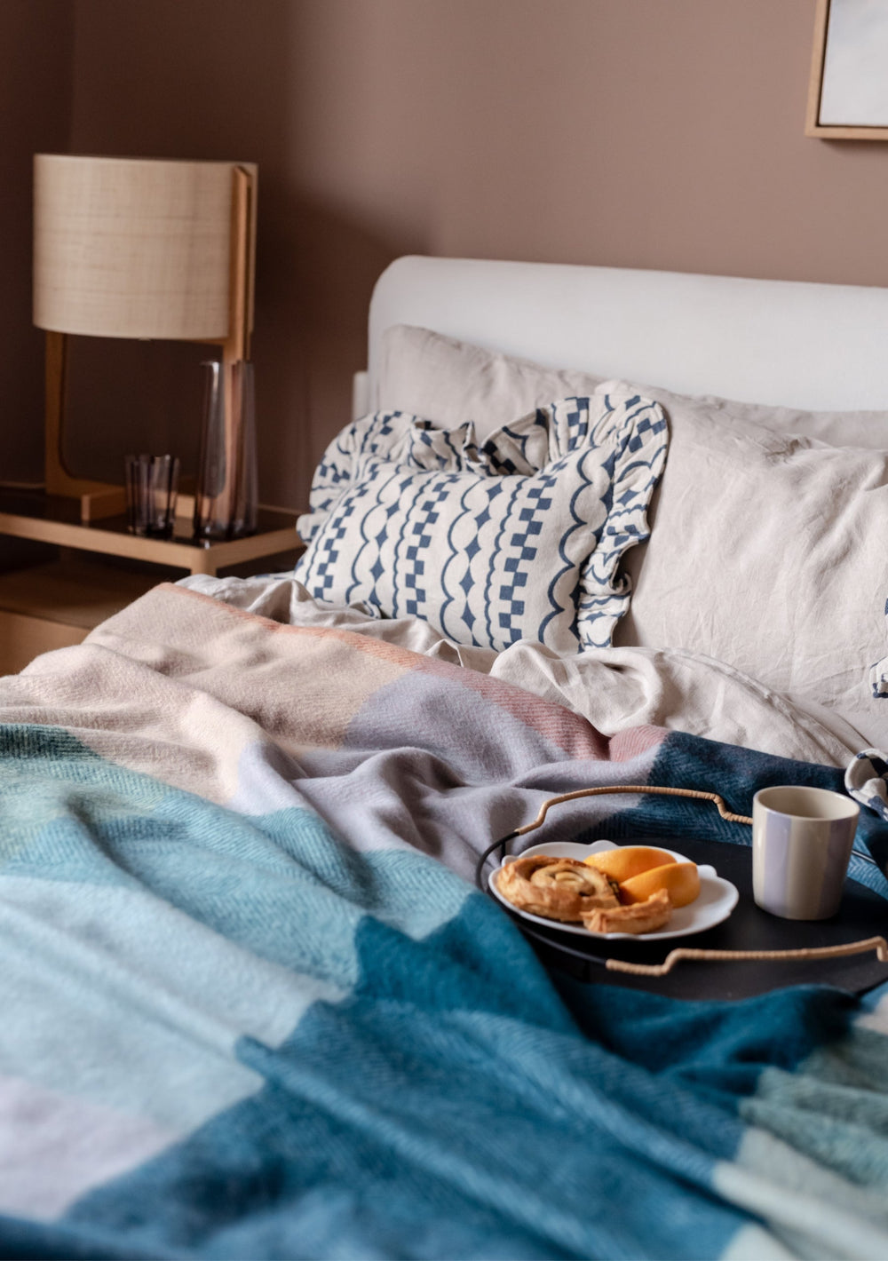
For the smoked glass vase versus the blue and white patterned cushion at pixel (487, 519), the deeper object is the smoked glass vase.
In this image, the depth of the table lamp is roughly 8.8 ft.
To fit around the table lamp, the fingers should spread 0.9 ft.
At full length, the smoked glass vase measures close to 0.8 ft.
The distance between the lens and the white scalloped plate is 5.4 ft.
